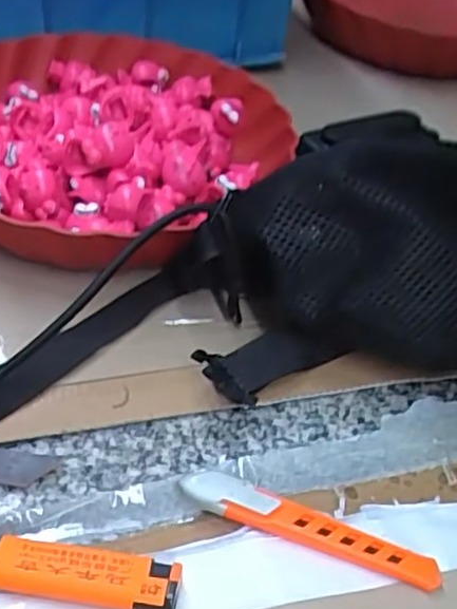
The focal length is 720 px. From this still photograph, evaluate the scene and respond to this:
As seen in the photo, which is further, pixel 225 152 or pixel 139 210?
pixel 225 152

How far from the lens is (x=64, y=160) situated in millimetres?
430

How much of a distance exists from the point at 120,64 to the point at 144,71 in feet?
0.080

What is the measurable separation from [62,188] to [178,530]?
0.738ft

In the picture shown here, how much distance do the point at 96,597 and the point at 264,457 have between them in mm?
114

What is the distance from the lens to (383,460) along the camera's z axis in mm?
369

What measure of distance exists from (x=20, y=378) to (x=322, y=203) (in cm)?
17.6

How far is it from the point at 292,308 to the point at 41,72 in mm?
294

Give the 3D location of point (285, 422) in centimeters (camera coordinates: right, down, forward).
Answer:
(3.0, 6.3, 38.1)

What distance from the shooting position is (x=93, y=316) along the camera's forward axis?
0.409 m

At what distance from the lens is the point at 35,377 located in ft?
1.213

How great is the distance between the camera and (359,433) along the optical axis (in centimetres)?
38.2

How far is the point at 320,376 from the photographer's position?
0.401m

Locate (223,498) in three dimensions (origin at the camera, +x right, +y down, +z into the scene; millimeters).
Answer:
(-2, 88, 319)

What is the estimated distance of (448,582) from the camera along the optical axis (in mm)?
320

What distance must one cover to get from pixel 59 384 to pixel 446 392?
21.4 centimetres

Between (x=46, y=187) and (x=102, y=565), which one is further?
(x=46, y=187)

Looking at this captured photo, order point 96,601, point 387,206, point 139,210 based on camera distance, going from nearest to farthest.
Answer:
point 96,601 → point 387,206 → point 139,210

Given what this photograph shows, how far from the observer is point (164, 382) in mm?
384

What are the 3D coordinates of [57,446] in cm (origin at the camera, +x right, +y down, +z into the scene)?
(-8.5, 7.1, 34.6)

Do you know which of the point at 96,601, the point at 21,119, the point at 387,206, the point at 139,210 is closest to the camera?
the point at 96,601

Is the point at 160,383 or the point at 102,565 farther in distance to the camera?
the point at 160,383

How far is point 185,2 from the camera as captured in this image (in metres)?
0.673
